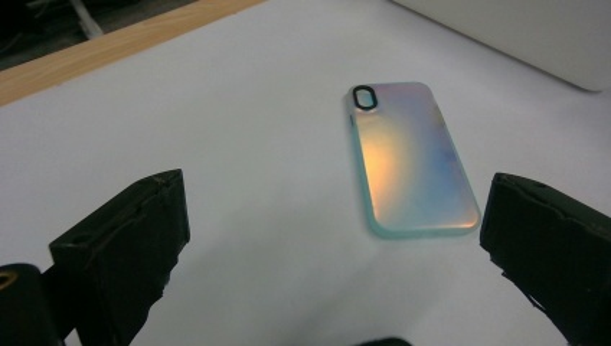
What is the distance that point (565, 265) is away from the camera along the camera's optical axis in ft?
0.213

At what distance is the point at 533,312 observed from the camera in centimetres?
18.1

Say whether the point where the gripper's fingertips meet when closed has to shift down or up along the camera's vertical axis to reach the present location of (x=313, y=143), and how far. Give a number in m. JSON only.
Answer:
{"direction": "up", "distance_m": 0.032}

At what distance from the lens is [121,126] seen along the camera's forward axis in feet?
0.860

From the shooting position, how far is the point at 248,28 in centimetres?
35.2

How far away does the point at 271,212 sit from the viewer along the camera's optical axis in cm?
21.7

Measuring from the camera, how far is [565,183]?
9.20 inches

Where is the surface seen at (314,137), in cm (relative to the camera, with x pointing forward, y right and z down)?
(25.7, 0.8, -2.9)

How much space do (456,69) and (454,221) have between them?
17.5 centimetres

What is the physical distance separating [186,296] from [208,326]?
0.023 meters

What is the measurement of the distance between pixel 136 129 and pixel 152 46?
0.513ft

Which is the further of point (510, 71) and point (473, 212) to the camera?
point (510, 71)

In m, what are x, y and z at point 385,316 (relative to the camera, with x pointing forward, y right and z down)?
(0.179, 0.046, 0.082)

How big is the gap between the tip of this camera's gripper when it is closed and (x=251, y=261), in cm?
10.5

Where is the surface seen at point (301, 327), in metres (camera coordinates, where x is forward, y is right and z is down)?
(0.175, -0.002, 0.086)

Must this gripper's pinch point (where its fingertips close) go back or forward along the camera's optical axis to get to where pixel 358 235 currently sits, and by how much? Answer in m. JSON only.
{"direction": "forward", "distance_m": 0.094}

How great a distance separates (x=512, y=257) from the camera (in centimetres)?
7.8

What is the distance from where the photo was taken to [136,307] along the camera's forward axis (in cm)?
6.6

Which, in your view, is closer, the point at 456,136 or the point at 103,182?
the point at 103,182

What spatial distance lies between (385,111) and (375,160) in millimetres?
56

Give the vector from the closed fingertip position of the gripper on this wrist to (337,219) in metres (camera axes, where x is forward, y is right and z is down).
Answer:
(0.100, 0.013, 0.024)

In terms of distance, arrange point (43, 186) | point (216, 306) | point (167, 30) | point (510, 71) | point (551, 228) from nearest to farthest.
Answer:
point (551, 228), point (216, 306), point (43, 186), point (510, 71), point (167, 30)

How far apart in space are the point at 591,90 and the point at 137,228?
382 mm

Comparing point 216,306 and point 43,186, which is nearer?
point 216,306

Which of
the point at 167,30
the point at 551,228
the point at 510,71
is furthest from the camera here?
the point at 167,30

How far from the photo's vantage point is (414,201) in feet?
0.727
